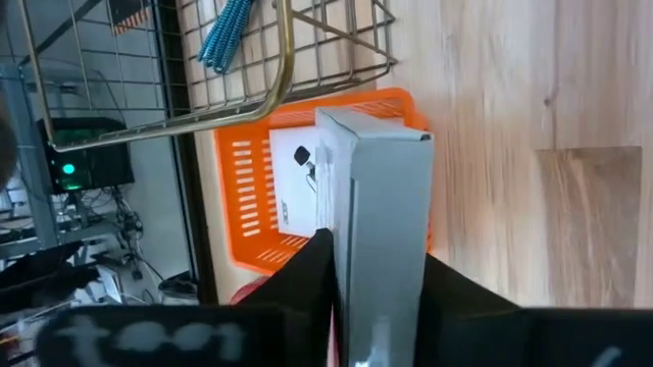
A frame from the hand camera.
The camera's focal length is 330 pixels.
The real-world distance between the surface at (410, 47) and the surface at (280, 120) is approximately 0.101 meters.
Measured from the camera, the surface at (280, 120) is 0.238 meters away.
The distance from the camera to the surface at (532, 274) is 0.186 meters.
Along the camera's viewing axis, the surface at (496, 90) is 0.183 meters out.
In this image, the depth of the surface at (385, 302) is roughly 0.064 meters.
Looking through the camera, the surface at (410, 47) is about 0.208 meters away.
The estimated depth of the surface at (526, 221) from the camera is 0.184 meters.
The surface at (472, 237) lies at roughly 0.203 meters from the camera.
